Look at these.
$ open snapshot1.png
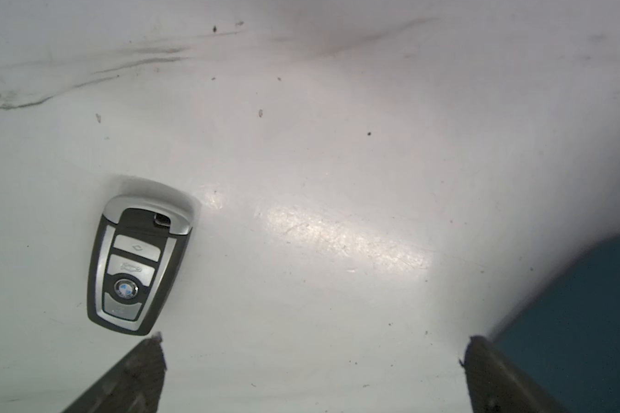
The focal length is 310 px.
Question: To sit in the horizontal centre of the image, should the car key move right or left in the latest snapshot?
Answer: Right.

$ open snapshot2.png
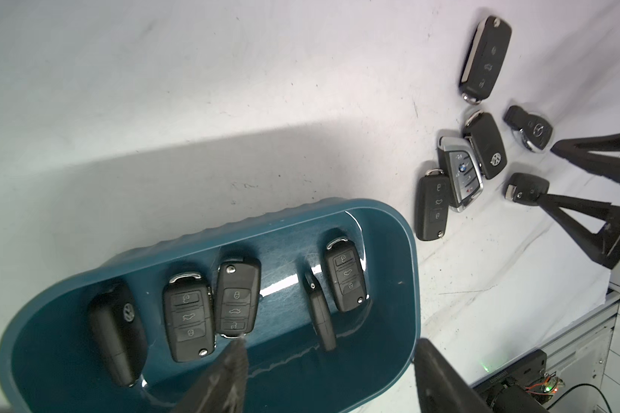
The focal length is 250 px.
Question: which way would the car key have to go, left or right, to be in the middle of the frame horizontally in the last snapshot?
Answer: Right.

